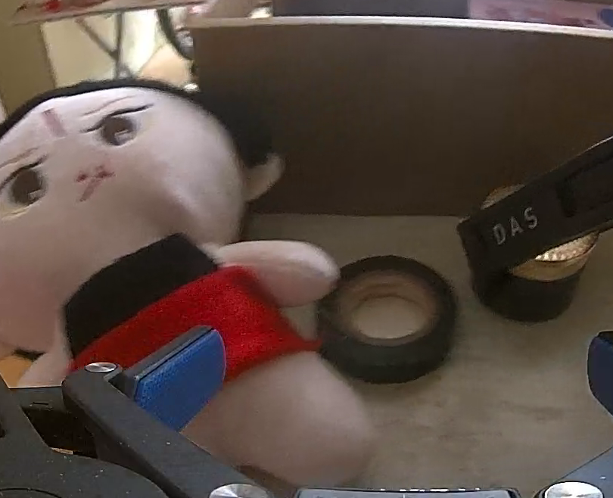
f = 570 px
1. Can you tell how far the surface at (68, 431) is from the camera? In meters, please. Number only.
0.095
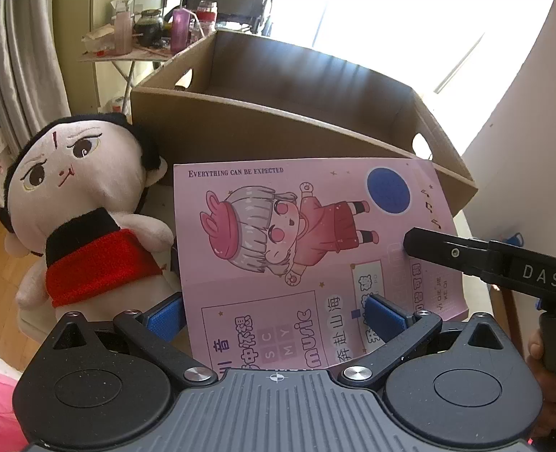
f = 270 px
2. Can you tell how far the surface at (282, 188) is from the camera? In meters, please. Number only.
0.151
